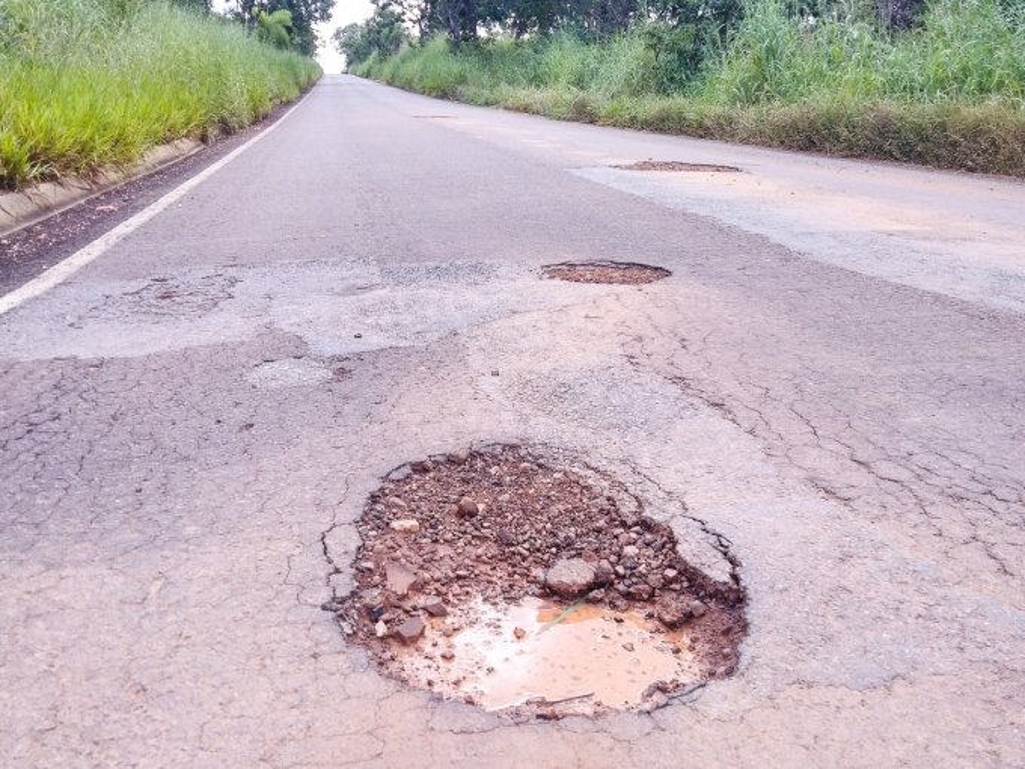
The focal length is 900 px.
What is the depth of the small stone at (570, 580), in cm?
206.8
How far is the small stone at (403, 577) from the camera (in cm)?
206.1
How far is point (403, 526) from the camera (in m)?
2.279
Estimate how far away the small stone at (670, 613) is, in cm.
196.2
